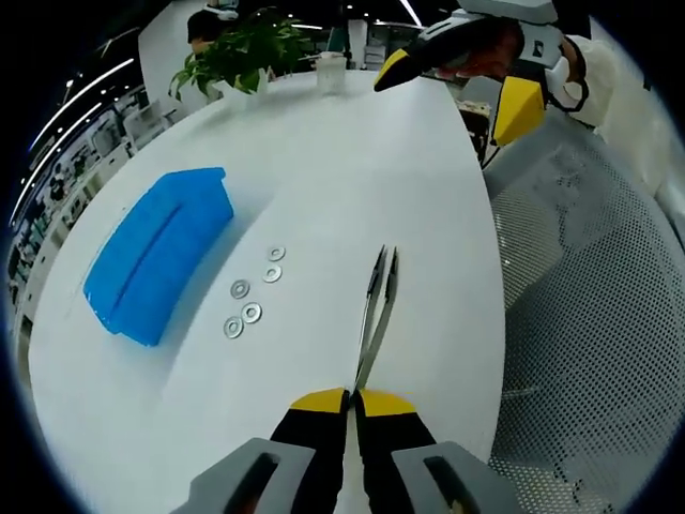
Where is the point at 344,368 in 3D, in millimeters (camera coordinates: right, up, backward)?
(-6, -54, -129)

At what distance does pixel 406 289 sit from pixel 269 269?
0.10 m

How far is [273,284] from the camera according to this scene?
0.524ft

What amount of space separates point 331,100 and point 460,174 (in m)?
0.43

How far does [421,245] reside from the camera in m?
0.18

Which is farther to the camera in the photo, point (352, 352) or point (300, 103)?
point (300, 103)

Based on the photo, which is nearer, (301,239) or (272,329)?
(272,329)

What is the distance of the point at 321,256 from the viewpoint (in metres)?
0.17

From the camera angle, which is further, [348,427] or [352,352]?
[352,352]

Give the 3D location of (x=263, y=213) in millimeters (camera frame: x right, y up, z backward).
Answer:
(-88, 63, -201)

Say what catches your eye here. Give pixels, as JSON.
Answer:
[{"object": "blue plastic container", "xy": [160, 255]}, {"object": "clear cup", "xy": [331, 73]}]

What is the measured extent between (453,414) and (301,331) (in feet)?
0.36

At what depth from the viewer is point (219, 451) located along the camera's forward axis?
0.09 metres

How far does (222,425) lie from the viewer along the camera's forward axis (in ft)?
0.34

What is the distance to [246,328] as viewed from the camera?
0.462 ft

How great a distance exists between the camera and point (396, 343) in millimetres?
137

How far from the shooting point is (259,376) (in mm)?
124

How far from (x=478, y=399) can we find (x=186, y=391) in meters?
0.20
